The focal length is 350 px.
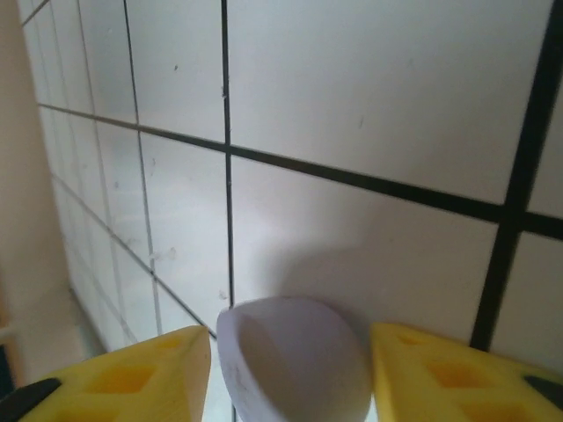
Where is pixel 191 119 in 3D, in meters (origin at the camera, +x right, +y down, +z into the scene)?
(-0.040, -0.043, 0.154)

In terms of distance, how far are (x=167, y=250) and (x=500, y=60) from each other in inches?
7.50

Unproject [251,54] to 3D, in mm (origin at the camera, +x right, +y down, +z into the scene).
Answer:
(-10, -53, 114)

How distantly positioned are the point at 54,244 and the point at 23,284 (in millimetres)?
84

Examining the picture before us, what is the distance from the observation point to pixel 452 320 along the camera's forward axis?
7.9cm

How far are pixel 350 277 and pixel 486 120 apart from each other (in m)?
0.054

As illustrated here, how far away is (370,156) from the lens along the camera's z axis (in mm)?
87

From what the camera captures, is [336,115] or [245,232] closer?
[336,115]

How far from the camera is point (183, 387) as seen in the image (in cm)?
7.2

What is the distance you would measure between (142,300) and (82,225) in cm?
20.2

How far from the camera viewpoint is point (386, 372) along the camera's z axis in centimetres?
7.8

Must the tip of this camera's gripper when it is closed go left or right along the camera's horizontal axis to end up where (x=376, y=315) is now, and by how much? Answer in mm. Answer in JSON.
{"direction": "right", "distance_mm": 24}

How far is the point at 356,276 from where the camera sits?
0.323 feet

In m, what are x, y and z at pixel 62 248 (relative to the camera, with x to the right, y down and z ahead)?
(-0.393, 0.061, 0.621)

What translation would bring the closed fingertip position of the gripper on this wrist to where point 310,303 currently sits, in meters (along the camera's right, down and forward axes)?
(0.007, -0.007, 0.015)

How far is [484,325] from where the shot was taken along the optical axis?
0.241 feet

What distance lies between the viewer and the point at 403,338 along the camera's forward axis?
8.0 centimetres

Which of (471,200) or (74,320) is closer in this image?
(471,200)

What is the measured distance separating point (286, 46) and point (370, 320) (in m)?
0.083

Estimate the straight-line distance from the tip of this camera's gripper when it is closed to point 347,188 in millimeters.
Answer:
45

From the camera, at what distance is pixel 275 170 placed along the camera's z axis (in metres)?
0.117

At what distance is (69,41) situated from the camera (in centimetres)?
29.5

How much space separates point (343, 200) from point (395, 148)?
2.1cm

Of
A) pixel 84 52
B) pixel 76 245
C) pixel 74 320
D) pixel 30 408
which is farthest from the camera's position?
pixel 74 320

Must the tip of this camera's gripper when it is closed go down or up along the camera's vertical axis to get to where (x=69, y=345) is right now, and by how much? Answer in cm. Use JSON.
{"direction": "down", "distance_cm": 22.4}

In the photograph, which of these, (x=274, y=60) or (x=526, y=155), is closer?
(x=526, y=155)

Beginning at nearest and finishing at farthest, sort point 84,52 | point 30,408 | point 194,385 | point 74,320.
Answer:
point 30,408 → point 194,385 → point 84,52 → point 74,320
